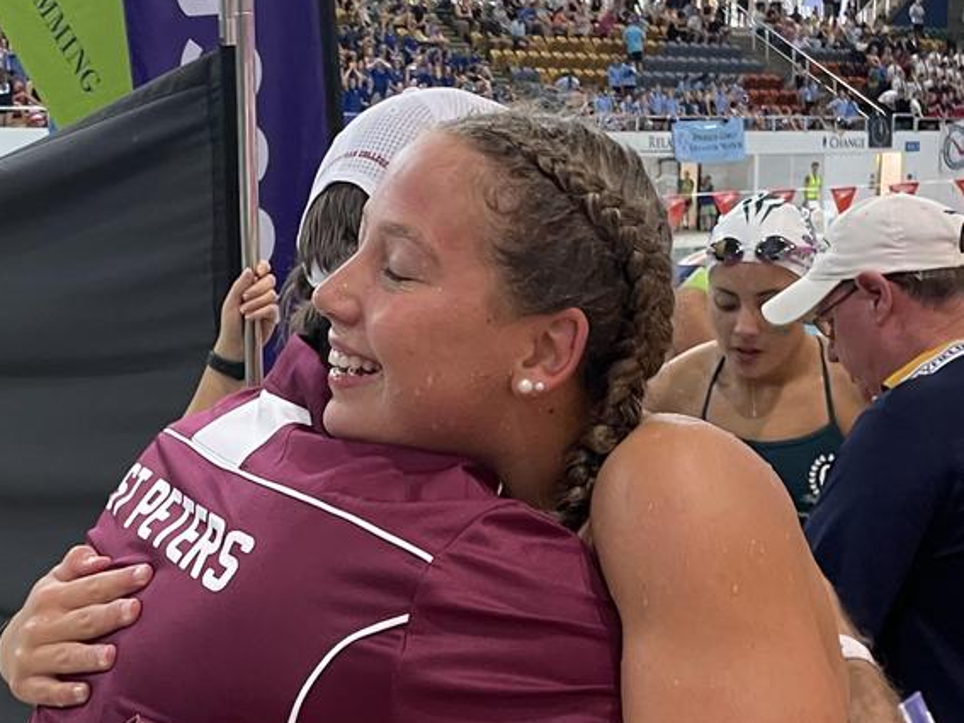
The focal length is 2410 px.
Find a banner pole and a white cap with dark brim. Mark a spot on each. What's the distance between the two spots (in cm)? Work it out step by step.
Banner pole: pixel (243, 113), depth ≈ 196.6 cm
White cap with dark brim: pixel (390, 135), depth ≈ 193.2 cm
Offset in the image plane ≈ 12.2 cm
Depth offset = 196.6 − 193.2 = 3.4 cm
Straight-line distance = √(offset in the image plane² + depth offset²) = √(12.2² + 3.4²) = 12.7 cm
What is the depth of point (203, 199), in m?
2.034
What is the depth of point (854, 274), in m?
2.560
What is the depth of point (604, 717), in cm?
143.7
